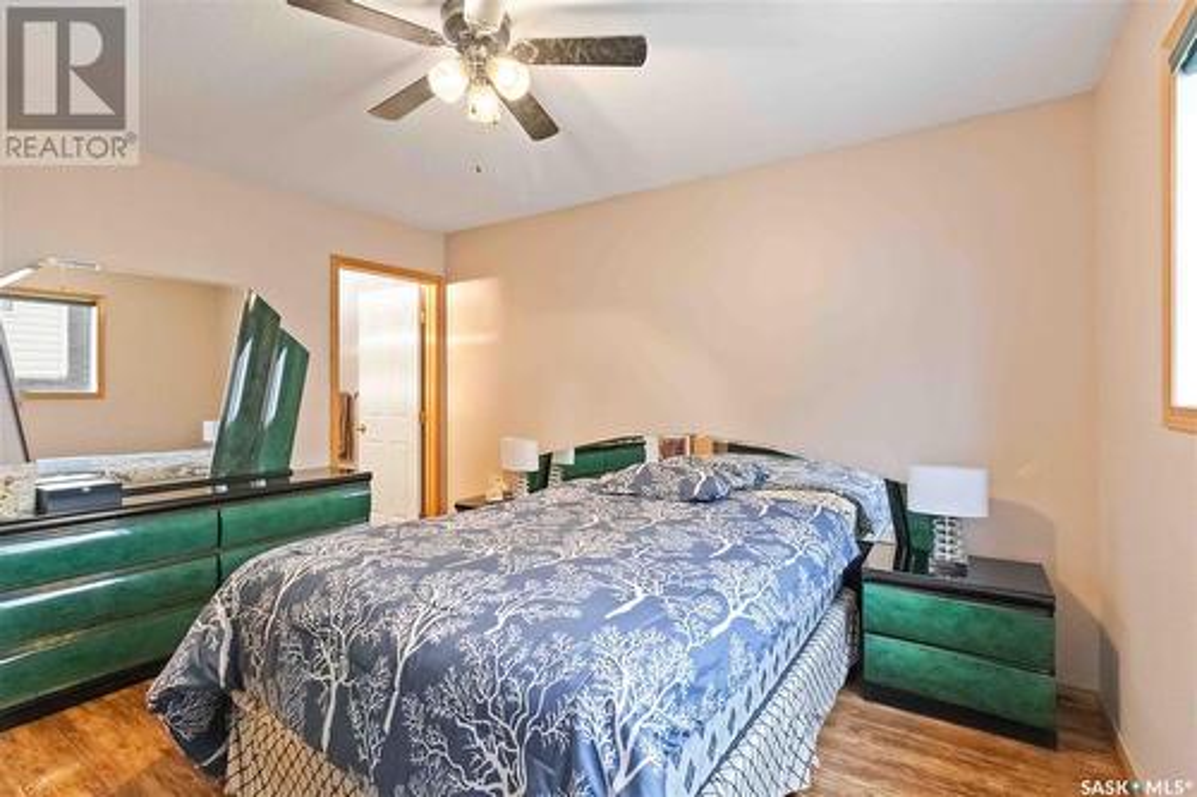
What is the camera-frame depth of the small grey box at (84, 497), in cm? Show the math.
Edge pixels: (34, 497), (124, 489)
Real span across the line of sight ≈ 38.6 cm
Apparent span = √((124 - 34)² + (497 - 489)²) = 90 px
Focal length ≈ 600 px
Distance = focal length · real span / apparent span = 600 · 38.6 / 90 = 257.3 cm
